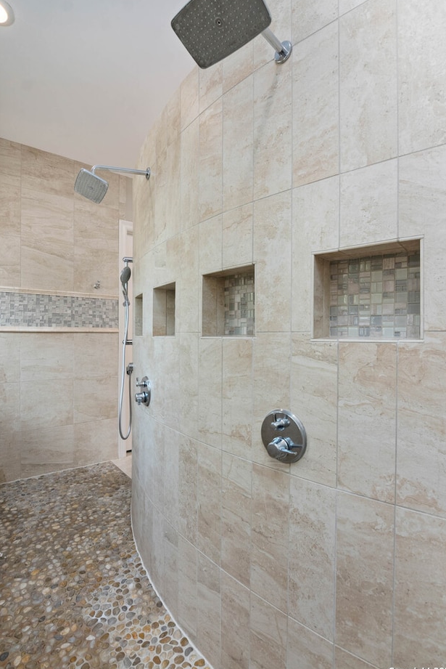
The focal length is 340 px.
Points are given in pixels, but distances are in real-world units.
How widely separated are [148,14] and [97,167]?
0.70 metres

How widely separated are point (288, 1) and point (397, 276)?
0.83 metres

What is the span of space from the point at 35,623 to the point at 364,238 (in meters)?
1.90

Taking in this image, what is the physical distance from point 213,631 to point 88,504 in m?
1.47

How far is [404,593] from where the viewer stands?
2.44 ft

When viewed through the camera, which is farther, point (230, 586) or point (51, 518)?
point (51, 518)

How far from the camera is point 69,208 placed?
9.48 feet

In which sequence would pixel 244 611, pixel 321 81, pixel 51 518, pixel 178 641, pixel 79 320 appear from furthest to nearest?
pixel 79 320
pixel 51 518
pixel 178 641
pixel 244 611
pixel 321 81

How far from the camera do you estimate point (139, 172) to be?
1.74m

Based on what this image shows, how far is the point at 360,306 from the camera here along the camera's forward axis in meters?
0.91

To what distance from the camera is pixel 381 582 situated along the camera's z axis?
776 mm

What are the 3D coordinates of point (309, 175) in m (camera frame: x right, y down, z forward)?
(0.23, -0.42, 0.90)

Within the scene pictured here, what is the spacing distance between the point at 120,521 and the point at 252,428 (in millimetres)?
1591

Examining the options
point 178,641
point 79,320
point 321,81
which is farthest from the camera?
point 79,320

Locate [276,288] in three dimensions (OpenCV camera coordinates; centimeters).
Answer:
(15, -13, 98)

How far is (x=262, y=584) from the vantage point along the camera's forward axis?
1.01 meters

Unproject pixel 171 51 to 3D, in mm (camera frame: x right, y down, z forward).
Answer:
(-265, -1458, 1781)

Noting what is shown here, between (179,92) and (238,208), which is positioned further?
(179,92)

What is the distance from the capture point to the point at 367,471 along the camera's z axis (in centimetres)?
80

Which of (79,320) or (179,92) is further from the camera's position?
(79,320)

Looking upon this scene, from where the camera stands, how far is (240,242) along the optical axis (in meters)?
1.10

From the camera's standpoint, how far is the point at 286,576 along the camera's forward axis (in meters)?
0.96

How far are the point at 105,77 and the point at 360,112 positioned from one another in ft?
5.87
